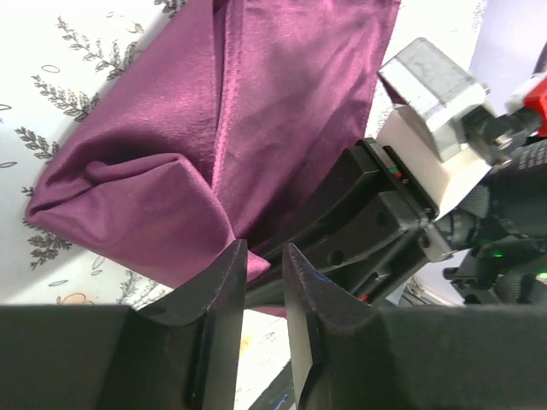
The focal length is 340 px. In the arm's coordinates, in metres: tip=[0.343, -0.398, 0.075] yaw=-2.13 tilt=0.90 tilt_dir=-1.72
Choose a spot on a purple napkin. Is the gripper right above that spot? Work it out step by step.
Purple napkin: pixel (231, 119)
Going straight down, the gripper lands at: (190, 208)
Gap right in the image ~ 0.029 m
Gap up in the image ~ 0.042 m
Image right, in the arm's axes = (cos(yaw), sin(yaw)) = (cos(-2.13), sin(-2.13)) = (-0.531, -0.848)
Image up, in the arm's axes = (-sin(yaw), cos(yaw)) = (0.848, -0.531)
Move = gap right * image right + gap up * image up = 0.029 * (-0.531, -0.848) + 0.042 * (0.848, -0.531) = (0.020, -0.047) m
New position = tip + move = (0.343, -0.398) + (0.020, -0.047) = (0.363, -0.445) m
Distance to move = sqrt(0.020**2 + (-0.047)**2) = 0.051 m
Lined up (within 0.02 m)? 0.051 >= 0.02, so no
